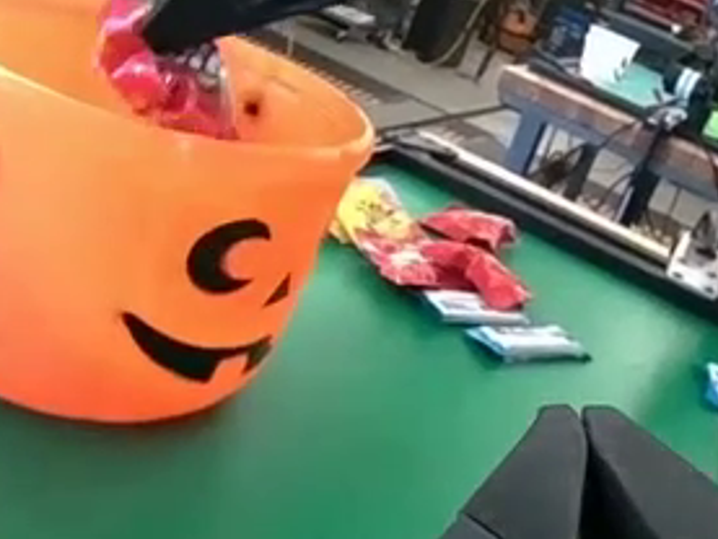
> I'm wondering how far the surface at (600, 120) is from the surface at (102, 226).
63.6 inches.
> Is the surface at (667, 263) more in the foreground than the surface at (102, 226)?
No.
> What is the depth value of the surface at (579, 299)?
25.4 inches.
